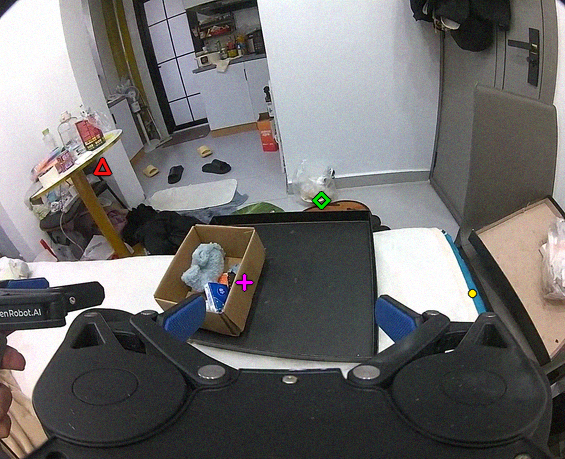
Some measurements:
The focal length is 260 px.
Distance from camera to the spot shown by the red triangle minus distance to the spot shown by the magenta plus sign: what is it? 0.8 meters
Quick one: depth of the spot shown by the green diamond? 1.4 meters
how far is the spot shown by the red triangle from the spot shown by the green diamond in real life 1.3 meters
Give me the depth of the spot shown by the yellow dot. 0.4 meters
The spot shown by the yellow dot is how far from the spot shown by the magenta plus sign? 0.4 meters
